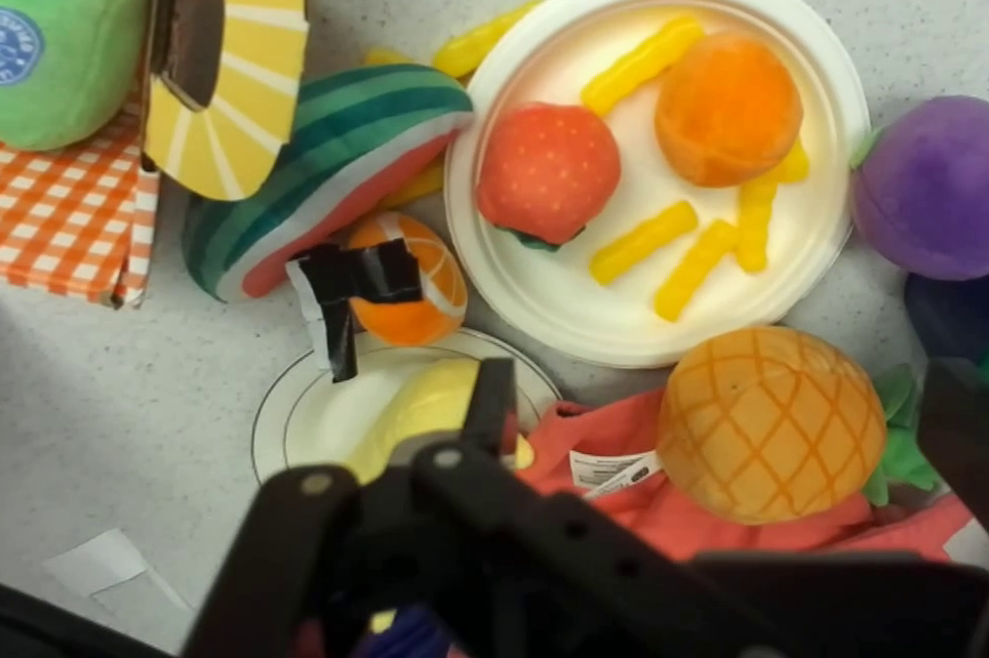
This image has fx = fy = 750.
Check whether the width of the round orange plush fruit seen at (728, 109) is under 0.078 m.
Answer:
yes
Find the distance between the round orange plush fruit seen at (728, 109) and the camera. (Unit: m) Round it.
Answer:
about 0.26 m
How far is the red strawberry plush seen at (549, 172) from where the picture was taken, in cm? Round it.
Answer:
about 27 cm
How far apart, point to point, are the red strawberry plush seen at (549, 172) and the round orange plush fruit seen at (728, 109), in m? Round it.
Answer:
about 0.07 m
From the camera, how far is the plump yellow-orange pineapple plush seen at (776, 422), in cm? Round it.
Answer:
about 30 cm
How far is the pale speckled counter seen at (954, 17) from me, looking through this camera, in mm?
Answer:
about 307 mm
